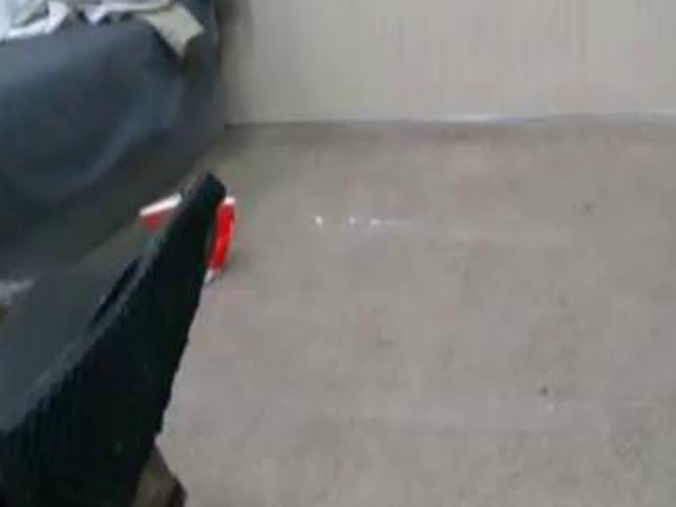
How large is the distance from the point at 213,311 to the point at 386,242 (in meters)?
0.302

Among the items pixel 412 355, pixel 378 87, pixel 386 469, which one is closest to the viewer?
pixel 386 469

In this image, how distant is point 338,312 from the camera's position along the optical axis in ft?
3.472

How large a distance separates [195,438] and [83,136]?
0.563 m

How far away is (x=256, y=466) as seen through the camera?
83.3 cm

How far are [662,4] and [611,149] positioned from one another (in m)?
0.290

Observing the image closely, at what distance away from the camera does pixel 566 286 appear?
999mm

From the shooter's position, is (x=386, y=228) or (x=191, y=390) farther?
(x=386, y=228)

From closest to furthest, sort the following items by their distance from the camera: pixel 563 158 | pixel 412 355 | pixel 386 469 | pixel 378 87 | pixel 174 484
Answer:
pixel 174 484 → pixel 386 469 → pixel 412 355 → pixel 563 158 → pixel 378 87

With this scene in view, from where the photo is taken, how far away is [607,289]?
0.979 m

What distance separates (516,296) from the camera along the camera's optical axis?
39.52 inches

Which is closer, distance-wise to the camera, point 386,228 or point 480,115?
point 386,228

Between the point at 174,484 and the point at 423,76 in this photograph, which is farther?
the point at 423,76

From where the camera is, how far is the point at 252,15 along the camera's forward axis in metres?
1.690

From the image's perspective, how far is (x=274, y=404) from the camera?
0.920 meters

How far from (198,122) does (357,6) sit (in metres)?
0.417

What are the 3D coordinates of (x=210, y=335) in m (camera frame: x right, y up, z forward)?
(-0.186, -0.092, 1.073)

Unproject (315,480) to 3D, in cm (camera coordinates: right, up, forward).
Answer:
(-2.2, -19.5, 79.6)

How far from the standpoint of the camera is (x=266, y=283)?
116.3 cm

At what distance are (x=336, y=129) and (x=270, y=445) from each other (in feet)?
3.026

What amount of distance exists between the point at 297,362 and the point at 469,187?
0.510 metres

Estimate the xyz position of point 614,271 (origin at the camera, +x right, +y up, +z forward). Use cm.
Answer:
(43.4, -2.3, 100.8)

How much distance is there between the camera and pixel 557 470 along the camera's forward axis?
0.725 m
